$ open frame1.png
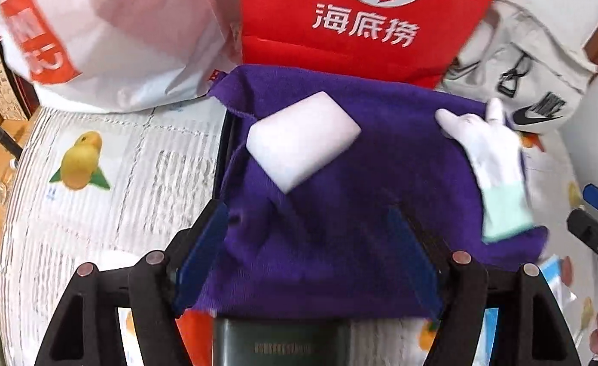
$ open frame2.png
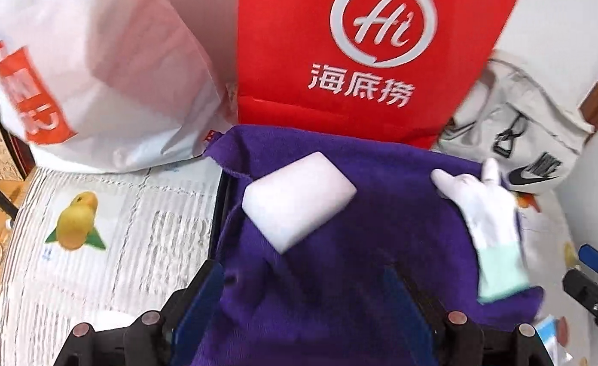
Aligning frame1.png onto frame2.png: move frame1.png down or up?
down
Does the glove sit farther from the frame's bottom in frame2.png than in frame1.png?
no
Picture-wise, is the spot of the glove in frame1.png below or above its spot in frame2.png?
above
